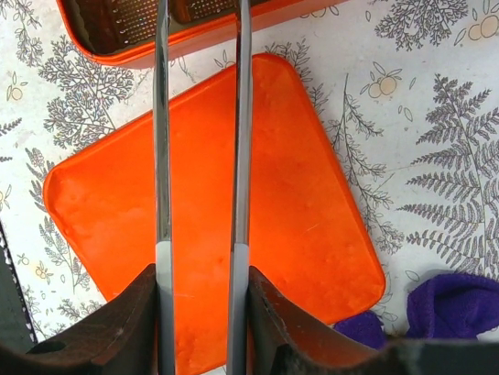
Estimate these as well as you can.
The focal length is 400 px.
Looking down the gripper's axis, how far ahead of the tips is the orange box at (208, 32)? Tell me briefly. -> That'd be 10.9 cm.
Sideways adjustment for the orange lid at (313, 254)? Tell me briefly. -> 7.3 cm to the right to line up with the orange lid at (313, 254).
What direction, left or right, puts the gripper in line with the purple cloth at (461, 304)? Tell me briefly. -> For the purple cloth at (461, 304), it's right.
